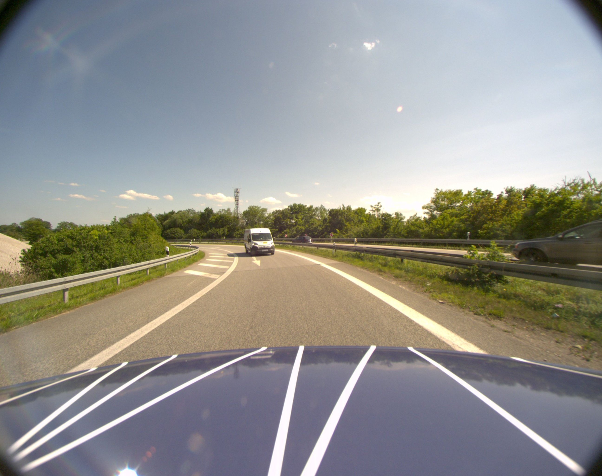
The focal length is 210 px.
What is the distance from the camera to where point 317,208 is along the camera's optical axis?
5761 cm

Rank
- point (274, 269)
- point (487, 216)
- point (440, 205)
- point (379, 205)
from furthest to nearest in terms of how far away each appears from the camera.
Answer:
point (379, 205) > point (440, 205) > point (487, 216) > point (274, 269)

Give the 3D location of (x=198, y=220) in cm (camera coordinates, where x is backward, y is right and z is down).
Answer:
(-7928, -3873, -742)

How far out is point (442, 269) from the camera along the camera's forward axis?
264 inches

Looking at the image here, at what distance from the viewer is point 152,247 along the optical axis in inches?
689

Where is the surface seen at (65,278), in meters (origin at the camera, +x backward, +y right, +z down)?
(-11.24, -12.57, 2.02)

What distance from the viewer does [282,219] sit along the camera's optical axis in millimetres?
57925

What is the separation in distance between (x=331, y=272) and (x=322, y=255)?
23.4 feet

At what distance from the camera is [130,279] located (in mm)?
9909

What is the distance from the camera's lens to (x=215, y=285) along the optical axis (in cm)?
791

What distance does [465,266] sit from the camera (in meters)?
5.82

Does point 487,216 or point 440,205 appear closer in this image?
point 487,216

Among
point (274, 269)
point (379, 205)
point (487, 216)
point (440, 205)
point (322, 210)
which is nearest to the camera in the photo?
point (274, 269)

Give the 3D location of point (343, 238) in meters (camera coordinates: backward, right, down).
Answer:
(-33.09, 6.44, -0.25)

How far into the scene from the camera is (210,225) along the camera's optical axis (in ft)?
246

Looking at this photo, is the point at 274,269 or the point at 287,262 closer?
the point at 274,269

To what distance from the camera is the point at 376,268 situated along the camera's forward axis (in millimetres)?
9313

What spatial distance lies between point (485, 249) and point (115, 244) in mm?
28367

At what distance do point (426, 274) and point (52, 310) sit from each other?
11554mm

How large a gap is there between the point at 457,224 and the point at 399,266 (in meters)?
14.7

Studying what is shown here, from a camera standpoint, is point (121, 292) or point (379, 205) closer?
point (121, 292)

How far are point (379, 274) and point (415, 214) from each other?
21.0 meters

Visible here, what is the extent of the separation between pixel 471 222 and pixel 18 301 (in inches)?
1031
